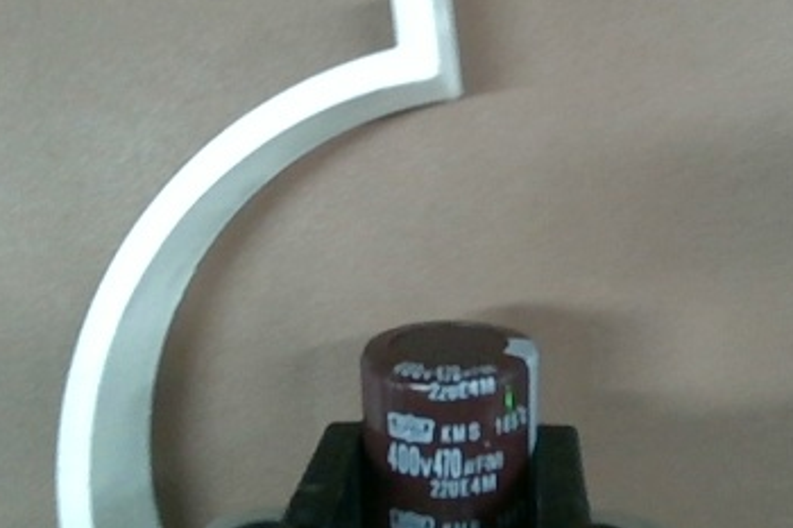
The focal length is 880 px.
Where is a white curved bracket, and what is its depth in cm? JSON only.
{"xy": [105, 427], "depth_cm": 17.1}
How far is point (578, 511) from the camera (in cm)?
13.1
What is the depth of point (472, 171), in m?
0.187
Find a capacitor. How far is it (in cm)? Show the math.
Location: (447, 386)
Edges: (372, 482), (529, 482)
Span in pixels = 529 − 372 = 157 px
Actual span ≈ 2.5 cm
Depth = focal length × actual span ÷ span in pixels = 880 × 2.5 ÷ 157 = 14.0 cm
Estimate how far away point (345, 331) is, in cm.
18.9
